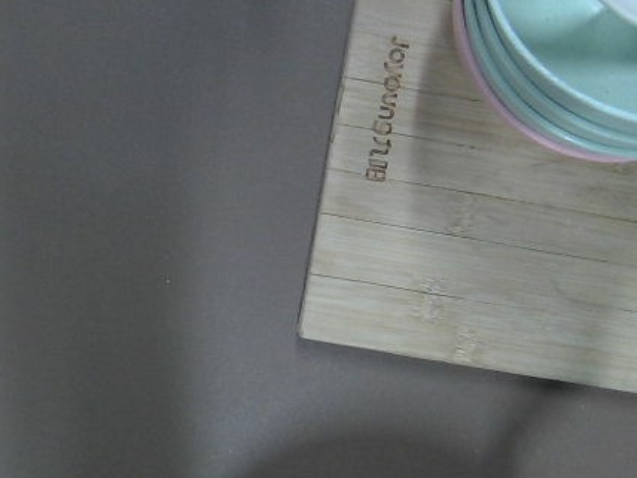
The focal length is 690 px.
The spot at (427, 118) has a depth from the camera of 0.344m.
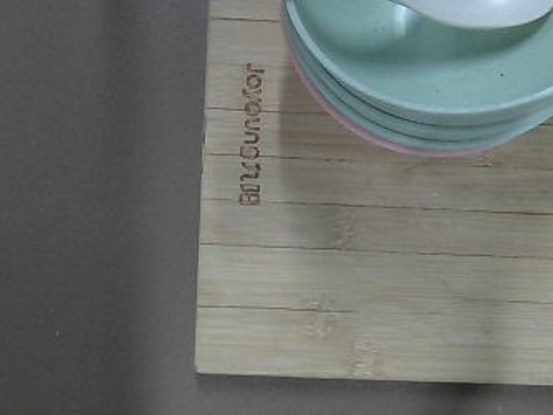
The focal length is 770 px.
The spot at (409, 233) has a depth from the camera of 0.381m.
